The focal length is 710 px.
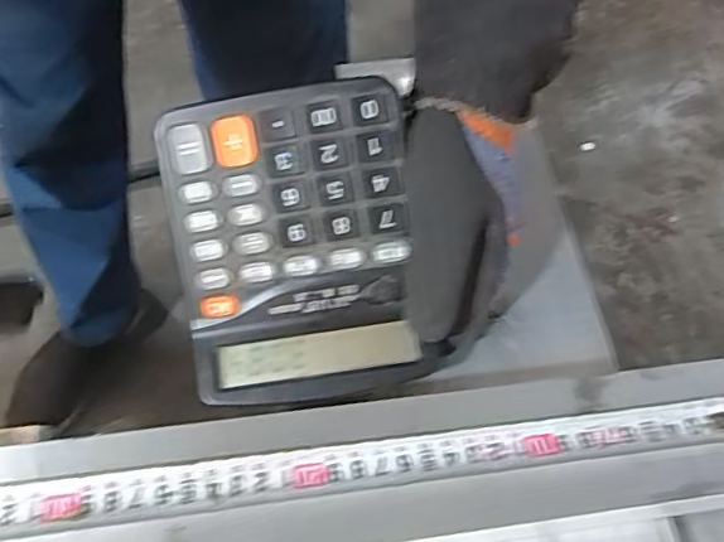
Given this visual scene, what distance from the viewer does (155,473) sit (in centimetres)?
29.1

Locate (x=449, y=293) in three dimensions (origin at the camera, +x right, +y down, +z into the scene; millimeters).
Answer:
(40, 10, 327)

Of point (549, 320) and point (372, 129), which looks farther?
point (549, 320)

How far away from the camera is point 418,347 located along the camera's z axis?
33.9 cm

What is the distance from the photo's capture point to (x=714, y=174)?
4.165 ft

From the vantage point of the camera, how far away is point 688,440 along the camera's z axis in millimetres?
315

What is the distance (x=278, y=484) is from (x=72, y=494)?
8.2 centimetres

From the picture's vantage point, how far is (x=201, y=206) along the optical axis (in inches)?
13.28

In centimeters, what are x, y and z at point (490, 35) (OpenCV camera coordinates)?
(5.8, -10.7, 32.6)

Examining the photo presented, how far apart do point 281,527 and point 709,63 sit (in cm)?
145.1

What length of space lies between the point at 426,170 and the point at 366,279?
0.059 metres

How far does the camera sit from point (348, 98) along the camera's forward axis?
32.8cm

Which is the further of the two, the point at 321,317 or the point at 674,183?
the point at 674,183

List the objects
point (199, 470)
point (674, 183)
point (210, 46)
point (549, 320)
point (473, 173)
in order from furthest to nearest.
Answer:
point (674, 183), point (210, 46), point (549, 320), point (473, 173), point (199, 470)

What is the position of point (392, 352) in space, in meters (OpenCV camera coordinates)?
(0.015, 0.039, 0.340)

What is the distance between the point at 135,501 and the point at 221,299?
10.1cm

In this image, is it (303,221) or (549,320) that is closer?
(303,221)

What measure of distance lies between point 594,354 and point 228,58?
15.06 inches

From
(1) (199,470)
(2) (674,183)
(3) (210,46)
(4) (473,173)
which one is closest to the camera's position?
(1) (199,470)

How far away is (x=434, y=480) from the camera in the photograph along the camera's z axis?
29.6 centimetres

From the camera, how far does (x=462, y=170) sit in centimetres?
32.8

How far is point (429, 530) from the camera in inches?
11.24

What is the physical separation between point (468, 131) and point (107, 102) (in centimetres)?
50.1
